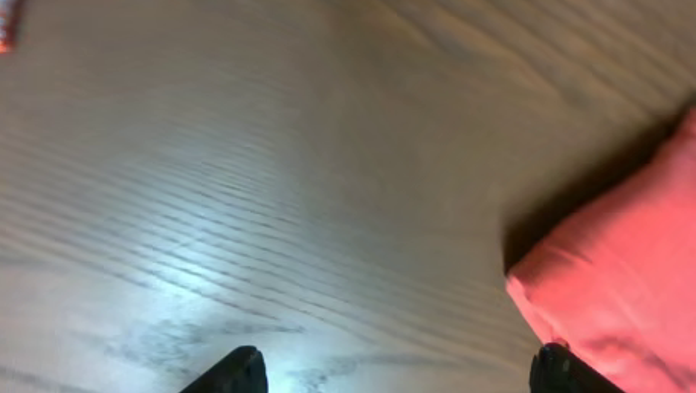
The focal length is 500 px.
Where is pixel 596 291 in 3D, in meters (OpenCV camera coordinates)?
(0.150, 0.057, 0.285)

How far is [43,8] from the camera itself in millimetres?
254

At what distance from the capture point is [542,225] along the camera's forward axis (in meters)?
0.31

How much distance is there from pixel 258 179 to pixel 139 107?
0.230 feet

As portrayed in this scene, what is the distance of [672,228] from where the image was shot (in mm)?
285

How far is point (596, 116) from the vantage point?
0.966 ft

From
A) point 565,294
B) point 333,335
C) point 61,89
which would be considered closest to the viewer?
point 61,89

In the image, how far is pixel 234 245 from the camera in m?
0.29

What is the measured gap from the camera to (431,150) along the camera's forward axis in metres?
0.29

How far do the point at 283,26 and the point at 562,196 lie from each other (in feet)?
0.64

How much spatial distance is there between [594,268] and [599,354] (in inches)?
2.22

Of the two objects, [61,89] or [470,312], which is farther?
[470,312]

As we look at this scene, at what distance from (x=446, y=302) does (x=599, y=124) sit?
148 millimetres

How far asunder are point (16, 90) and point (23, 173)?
0.04 meters

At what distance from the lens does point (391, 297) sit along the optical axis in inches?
12.09

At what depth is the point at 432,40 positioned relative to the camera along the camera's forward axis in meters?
0.28

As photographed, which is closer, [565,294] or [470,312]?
[565,294]

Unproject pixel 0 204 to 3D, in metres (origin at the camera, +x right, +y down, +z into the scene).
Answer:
(-0.177, 0.004, 0.272)

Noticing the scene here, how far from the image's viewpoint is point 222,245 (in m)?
0.29

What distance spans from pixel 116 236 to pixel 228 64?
111 mm

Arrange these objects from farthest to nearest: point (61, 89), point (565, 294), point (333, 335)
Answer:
point (333, 335), point (565, 294), point (61, 89)

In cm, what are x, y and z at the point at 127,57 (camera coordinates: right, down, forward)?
(-11.0, -7.0, 26.2)

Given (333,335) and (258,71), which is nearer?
(258,71)
